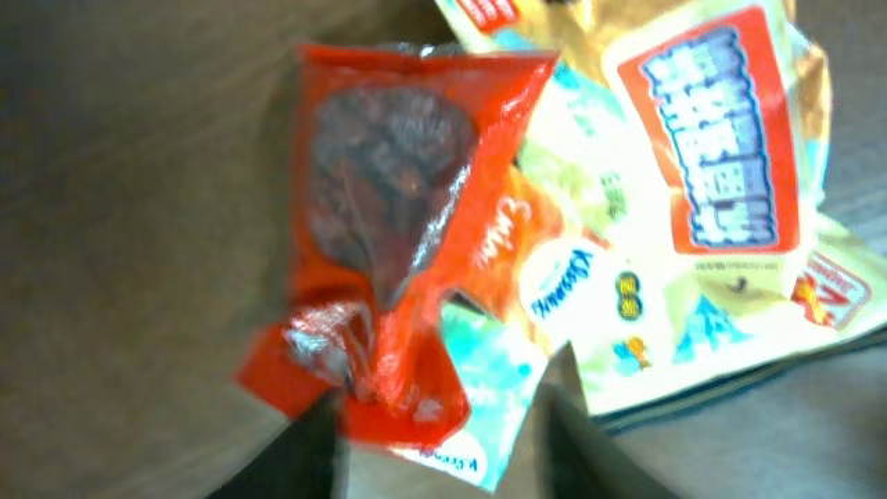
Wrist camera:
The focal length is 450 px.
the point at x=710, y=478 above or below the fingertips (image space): Below.
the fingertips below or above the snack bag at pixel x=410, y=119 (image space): Below.
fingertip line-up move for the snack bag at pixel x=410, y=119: Left: 0.01 metres; up: 0.05 metres.
